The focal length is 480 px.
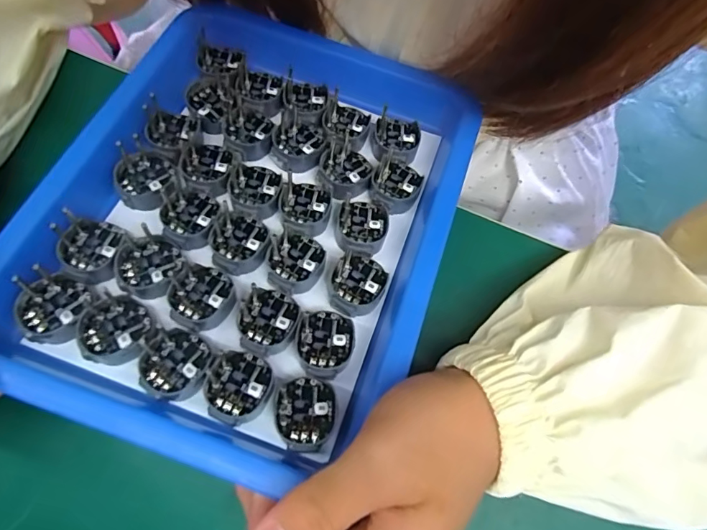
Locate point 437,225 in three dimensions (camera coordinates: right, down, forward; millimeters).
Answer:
(39, -19, 220)

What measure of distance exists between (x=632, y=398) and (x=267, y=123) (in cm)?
20.7

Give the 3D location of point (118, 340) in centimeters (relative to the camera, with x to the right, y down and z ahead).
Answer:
(-9.7, 3.1, 19.8)

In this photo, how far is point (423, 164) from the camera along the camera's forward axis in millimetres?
264

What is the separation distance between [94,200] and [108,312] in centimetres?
5.9

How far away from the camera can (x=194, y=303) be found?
20.9 cm

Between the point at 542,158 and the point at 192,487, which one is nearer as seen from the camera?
the point at 192,487

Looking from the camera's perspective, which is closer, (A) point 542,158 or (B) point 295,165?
(B) point 295,165

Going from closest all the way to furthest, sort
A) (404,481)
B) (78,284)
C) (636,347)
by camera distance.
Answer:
1. (404,481)
2. (636,347)
3. (78,284)

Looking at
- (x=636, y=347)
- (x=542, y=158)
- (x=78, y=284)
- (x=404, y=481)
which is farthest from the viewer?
(x=542, y=158)

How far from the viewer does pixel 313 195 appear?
0.24m

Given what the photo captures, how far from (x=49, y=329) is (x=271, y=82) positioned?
166 millimetres

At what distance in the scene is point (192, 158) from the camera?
23.8cm

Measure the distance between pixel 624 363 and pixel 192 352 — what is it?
0.17 meters

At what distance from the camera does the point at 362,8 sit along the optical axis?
256 mm

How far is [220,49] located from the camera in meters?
0.27

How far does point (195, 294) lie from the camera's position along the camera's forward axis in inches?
8.32

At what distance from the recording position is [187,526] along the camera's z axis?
0.704 ft

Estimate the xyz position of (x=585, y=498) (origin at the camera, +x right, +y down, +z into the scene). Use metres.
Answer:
(0.090, 0.091, 0.189)

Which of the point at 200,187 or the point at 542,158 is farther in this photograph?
the point at 542,158

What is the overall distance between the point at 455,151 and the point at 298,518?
0.585ft

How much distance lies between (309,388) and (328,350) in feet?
0.06

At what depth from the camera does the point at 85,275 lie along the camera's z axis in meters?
0.21
